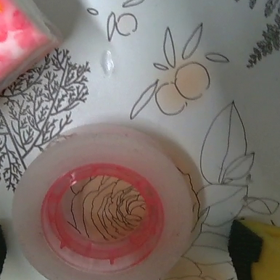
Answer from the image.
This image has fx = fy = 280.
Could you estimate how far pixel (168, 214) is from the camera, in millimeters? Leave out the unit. 92
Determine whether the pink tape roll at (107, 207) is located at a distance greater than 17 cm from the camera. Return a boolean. False
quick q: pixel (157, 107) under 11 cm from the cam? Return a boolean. True
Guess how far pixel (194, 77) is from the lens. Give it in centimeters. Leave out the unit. 8.3
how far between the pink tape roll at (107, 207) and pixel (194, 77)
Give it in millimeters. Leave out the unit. 48
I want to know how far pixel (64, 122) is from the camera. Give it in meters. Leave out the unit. 0.083
